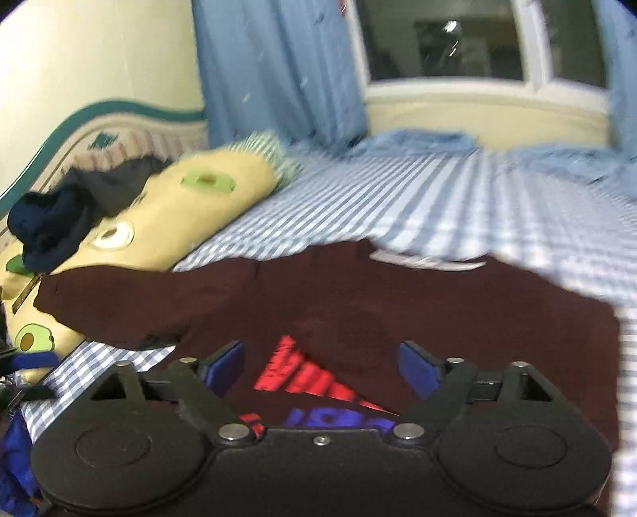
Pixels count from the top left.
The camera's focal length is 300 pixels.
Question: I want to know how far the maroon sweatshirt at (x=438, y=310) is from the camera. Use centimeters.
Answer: Somewhere near 36 centimeters.

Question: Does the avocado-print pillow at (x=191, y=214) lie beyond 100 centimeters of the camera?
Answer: no

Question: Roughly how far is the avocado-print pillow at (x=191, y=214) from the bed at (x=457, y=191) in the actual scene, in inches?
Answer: Approximately 26 inches.

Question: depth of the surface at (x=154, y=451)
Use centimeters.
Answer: Approximately 4 centimeters.

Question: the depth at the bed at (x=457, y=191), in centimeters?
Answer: Somewhere near 69 centimeters.

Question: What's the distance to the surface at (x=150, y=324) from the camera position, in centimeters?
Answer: The depth is 40 centimeters.

